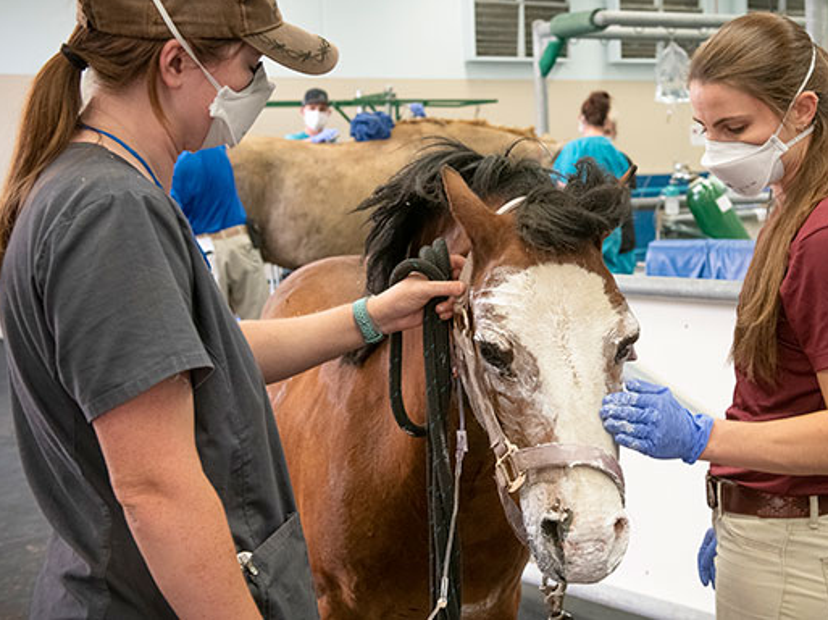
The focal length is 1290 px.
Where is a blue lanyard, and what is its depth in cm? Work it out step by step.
Location: (126, 150)
Opposite edges: (79, 125), (160, 183)
Apparent span = sqrt((160 - 79)^2 + (183 - 125)^2) = 100 px
Physical span ≈ 12.6 cm
Distance = focal length * physical span / apparent span = 1290 * 12.6 / 100 = 162.5 cm
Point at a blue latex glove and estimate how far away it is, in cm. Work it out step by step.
Location: (656, 422)
Opposite edges: (602, 401), (706, 443)
Apparent span = sqrt((706 - 602)^2 + (443 - 401)^2) = 112 px
Physical span ≈ 15.9 cm
Distance = focal length * physical span / apparent span = 1290 * 15.9 / 112 = 183.1 cm
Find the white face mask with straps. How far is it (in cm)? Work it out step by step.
Location: (754, 155)
Opposite edges: (725, 183), (815, 63)
Apparent span = sqrt((815 - 725)^2 + (183 - 63)^2) = 150 px
Physical span ≈ 24.3 cm
Distance = focal length * physical span / apparent span = 1290 * 24.3 / 150 = 209.0 cm
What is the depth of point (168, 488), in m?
1.50
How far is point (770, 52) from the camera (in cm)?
199.4
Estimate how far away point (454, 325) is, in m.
2.04
